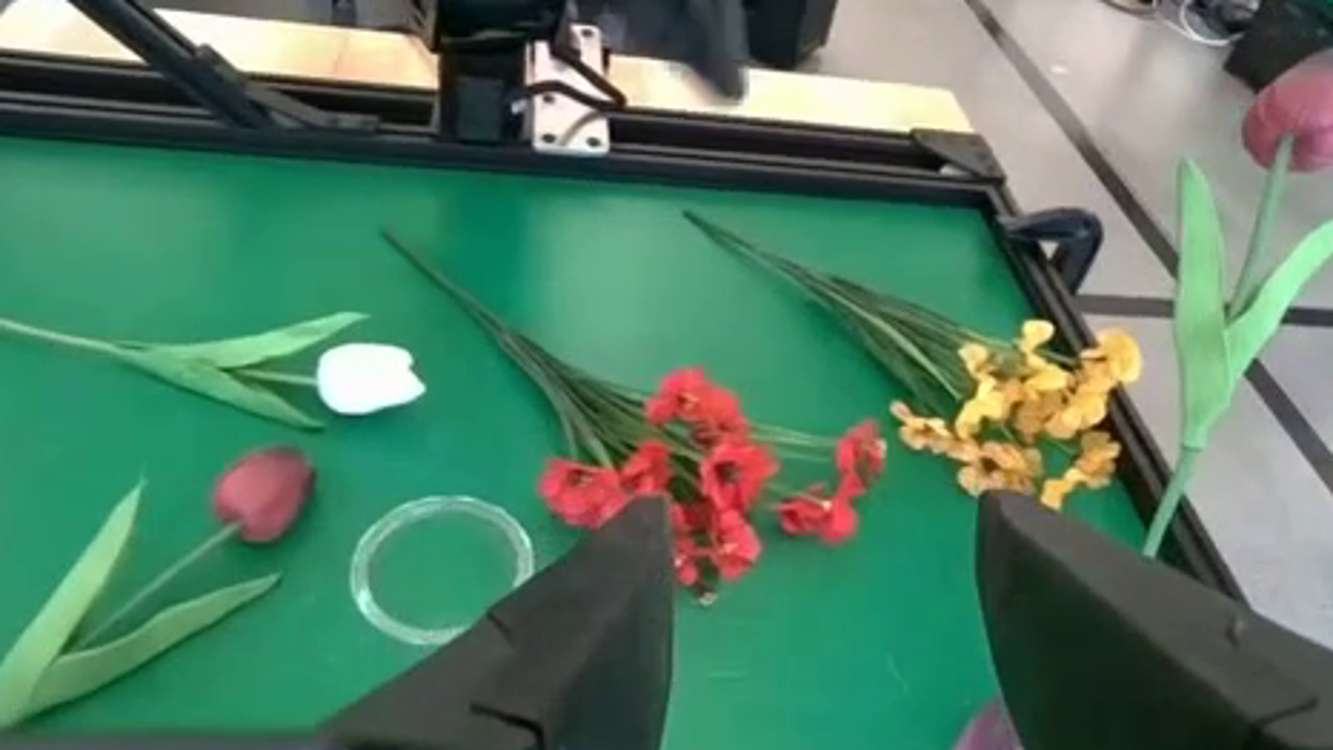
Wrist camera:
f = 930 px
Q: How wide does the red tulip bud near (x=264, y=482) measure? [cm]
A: 3.9 cm.
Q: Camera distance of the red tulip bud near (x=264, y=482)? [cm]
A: 39.2 cm.
